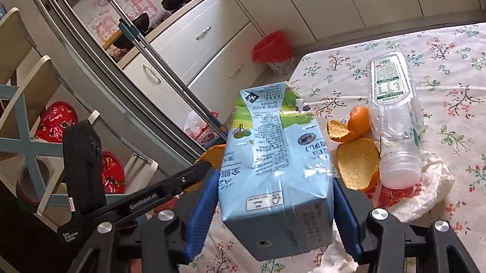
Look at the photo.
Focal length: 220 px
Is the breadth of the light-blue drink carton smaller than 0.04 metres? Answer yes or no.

no

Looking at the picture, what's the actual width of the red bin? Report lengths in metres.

about 0.221 metres

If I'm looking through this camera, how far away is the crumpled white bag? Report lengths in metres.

about 0.145 metres

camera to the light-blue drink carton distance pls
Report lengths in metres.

about 0.105 metres

